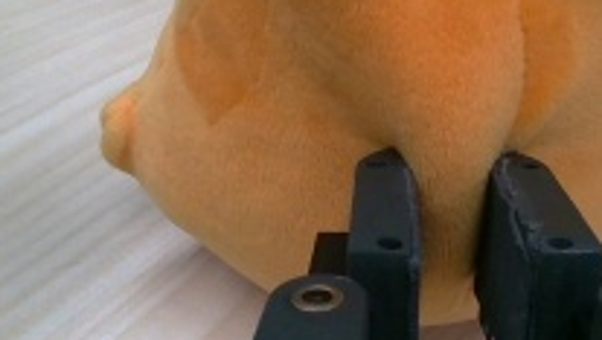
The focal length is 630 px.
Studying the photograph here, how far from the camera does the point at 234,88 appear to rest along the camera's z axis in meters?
0.113

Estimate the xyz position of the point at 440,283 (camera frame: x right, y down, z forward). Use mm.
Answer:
(23, 19, 102)

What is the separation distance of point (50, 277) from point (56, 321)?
0.015m

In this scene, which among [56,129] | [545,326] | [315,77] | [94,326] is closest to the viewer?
[545,326]

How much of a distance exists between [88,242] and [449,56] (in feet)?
0.412

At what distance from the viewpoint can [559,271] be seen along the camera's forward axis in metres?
0.069

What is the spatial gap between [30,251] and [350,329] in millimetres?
140

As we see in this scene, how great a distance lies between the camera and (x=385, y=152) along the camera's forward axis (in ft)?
0.320

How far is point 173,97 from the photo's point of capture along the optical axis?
0.411 feet

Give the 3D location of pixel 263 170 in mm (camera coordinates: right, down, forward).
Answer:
(-6, 0, 111)

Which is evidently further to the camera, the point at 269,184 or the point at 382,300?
the point at 269,184

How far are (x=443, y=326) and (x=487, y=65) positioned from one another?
8.5 cm

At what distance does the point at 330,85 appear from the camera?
9.7cm

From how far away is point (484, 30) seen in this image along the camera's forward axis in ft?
0.319

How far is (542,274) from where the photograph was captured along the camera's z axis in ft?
0.229

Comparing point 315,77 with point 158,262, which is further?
point 158,262

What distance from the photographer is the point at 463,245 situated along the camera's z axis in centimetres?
9.8

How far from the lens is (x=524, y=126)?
9.7cm

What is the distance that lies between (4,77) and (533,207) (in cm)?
22.5

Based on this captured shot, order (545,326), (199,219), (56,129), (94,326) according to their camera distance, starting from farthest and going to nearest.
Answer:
1. (56,129)
2. (94,326)
3. (199,219)
4. (545,326)

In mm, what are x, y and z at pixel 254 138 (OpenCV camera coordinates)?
(-7, -5, 109)
